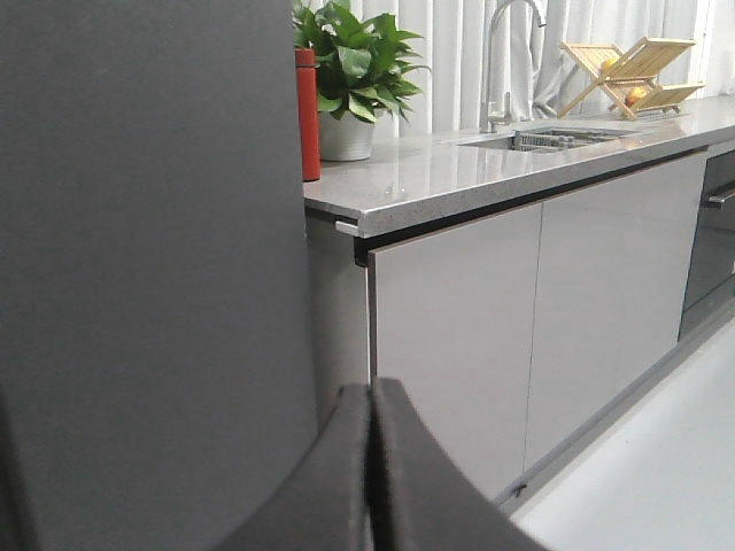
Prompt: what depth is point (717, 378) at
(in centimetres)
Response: 206.3 centimeters

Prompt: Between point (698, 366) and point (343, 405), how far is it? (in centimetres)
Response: 242.0 centimeters

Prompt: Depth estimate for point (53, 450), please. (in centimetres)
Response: 62.2 centimeters

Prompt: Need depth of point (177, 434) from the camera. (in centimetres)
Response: 72.7 centimeters

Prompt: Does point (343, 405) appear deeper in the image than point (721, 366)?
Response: No

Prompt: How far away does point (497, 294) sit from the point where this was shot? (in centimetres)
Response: 114.3 centimeters

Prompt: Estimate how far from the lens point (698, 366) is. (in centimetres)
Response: 213.6 centimeters

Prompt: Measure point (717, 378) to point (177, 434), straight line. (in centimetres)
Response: 203.0 centimeters

